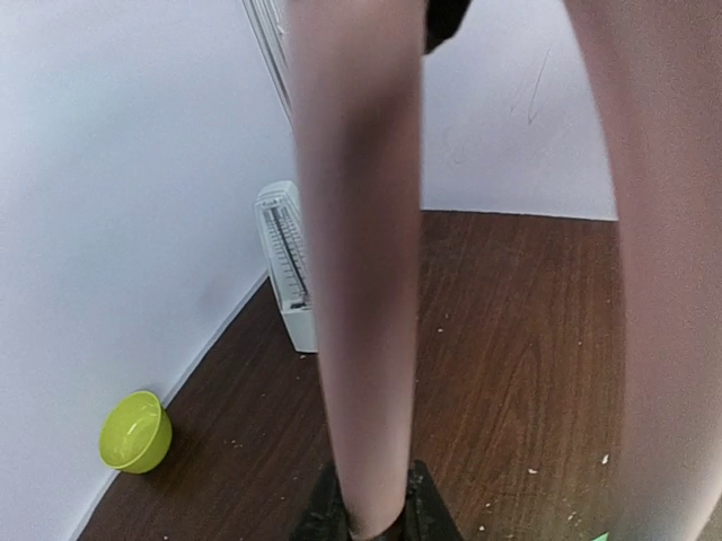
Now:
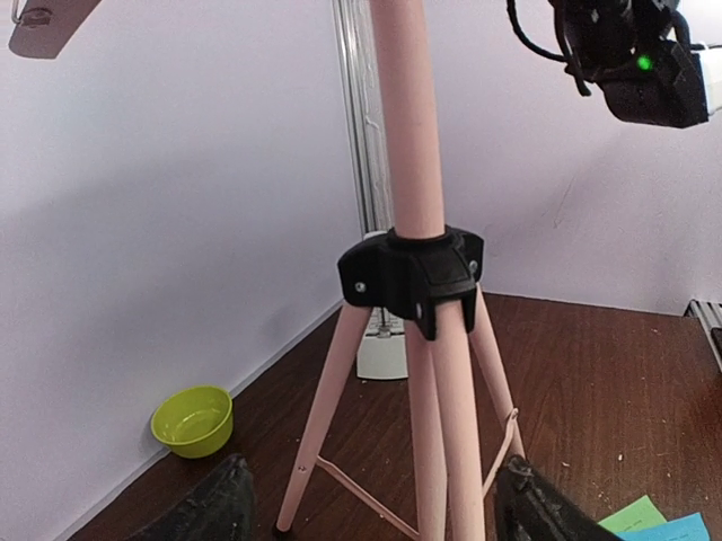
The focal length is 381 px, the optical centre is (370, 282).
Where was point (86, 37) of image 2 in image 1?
out of view
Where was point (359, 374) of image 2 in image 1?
[296, 348]
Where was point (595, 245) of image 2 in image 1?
[582, 141]
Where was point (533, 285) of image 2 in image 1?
[511, 194]
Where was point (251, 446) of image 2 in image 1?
[191, 452]
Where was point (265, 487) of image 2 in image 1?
[204, 501]
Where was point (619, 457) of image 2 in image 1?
[604, 458]
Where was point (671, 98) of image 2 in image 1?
moved
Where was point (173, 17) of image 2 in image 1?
out of view
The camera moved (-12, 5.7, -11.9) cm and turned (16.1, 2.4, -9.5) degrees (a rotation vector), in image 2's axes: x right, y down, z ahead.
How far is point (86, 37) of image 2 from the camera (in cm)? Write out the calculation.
Same point in image 1: out of view, so can't triangulate
Depth by eye ≈ 29.7 cm
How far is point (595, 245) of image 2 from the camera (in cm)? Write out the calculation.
Same point in image 1: (582, 141)
Lens distortion: too large to triangulate
Depth by eye ≈ 65.4 cm
